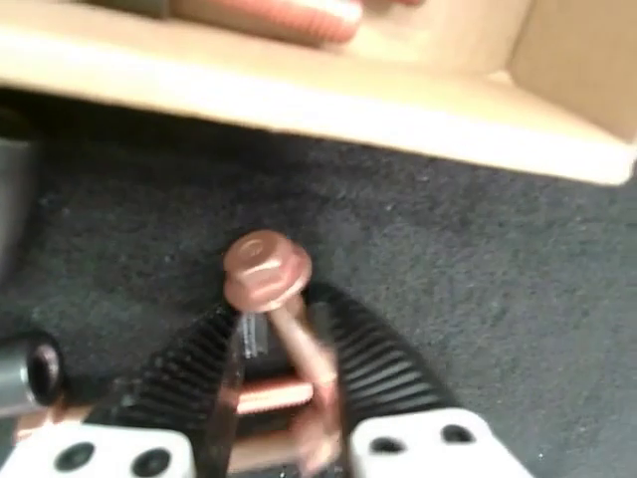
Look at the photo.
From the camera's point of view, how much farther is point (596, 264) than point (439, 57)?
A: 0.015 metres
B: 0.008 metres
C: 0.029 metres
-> C
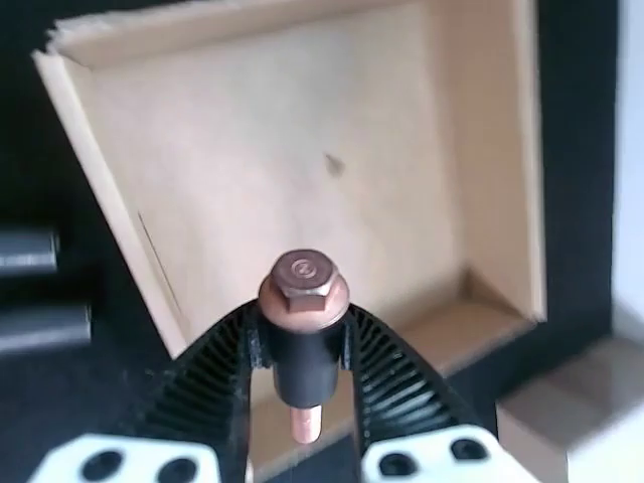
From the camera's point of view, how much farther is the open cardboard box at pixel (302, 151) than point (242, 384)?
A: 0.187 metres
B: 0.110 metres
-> B
